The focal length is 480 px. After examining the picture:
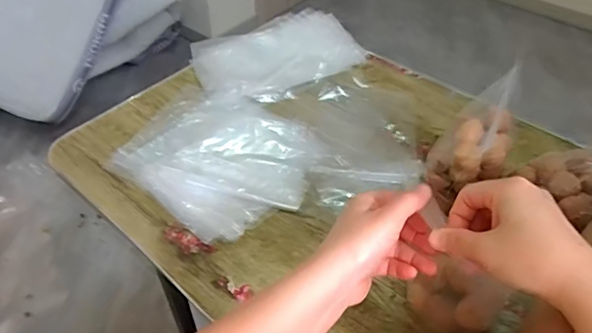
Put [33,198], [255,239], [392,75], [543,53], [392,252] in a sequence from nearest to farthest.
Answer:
[392,252] → [255,239] → [392,75] → [33,198] → [543,53]

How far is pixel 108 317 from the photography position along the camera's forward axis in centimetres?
137.5

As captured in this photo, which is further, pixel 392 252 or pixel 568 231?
pixel 392 252

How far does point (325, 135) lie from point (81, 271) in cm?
105.7

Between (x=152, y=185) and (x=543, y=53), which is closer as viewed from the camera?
(x=152, y=185)

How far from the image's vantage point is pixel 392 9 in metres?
2.183

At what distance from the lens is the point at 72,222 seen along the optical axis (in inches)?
60.14

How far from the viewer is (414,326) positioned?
1.725ft

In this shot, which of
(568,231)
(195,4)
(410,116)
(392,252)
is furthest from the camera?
(195,4)

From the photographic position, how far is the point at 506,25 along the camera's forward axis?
245.1 cm

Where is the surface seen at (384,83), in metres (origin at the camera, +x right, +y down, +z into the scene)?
(0.152, -0.143, 0.834)

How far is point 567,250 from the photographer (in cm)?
30.5

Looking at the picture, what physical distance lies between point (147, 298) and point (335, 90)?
3.116ft

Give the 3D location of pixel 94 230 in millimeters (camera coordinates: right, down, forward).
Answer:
(-636, 201, 1513)

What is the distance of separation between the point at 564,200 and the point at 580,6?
217.2 cm

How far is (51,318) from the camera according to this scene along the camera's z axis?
131.8cm

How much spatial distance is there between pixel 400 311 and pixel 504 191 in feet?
0.781

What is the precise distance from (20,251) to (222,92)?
110.0 cm

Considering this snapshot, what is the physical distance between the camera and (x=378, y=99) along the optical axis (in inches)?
31.07

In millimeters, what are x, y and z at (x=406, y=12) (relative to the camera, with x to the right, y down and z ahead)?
(495, -693, 2174)

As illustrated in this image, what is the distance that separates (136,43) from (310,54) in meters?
1.356

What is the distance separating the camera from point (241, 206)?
0.622 m

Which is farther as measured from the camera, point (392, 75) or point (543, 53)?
point (543, 53)
